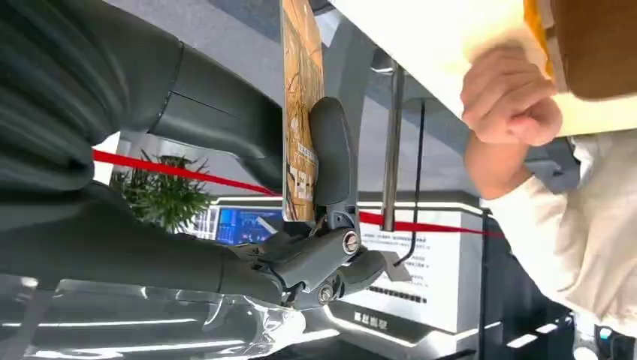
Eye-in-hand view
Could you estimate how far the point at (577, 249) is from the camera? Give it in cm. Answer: Close to 55.0 centimeters.
